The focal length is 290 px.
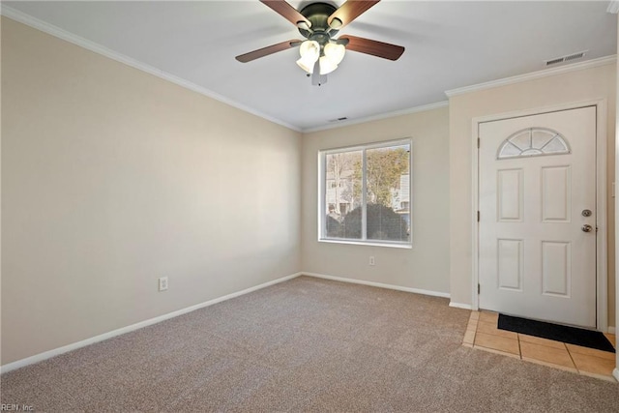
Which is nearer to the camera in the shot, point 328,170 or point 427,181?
point 427,181

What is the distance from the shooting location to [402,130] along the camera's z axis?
393cm

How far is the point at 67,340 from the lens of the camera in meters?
2.23

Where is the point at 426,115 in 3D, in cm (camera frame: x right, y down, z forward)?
(152, -118, 374)

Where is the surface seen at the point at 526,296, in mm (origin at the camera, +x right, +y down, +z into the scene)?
(2190, 907, 2896)

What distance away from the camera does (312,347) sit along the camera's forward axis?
2307 millimetres

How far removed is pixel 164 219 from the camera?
2.90m

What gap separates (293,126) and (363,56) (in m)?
2.23

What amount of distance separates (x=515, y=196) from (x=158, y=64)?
3.75 m

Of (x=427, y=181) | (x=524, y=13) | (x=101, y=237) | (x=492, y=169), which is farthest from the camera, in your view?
(x=427, y=181)

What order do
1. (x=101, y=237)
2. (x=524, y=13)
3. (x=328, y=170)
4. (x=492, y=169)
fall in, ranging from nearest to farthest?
(x=524, y=13), (x=101, y=237), (x=492, y=169), (x=328, y=170)

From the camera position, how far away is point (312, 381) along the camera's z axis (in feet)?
6.09

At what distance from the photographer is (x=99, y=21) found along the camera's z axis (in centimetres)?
208

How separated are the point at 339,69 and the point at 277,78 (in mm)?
654

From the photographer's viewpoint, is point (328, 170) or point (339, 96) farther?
point (328, 170)

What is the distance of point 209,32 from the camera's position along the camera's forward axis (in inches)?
86.6

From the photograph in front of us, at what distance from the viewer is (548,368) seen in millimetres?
2006

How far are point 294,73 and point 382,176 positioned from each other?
2.00 meters

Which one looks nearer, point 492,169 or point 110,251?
point 110,251

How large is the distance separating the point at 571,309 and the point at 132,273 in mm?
4096

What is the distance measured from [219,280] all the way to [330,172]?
2374 millimetres

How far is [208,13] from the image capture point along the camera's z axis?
1984mm

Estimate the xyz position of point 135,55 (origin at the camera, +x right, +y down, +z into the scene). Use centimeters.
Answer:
(-153, -133, 254)
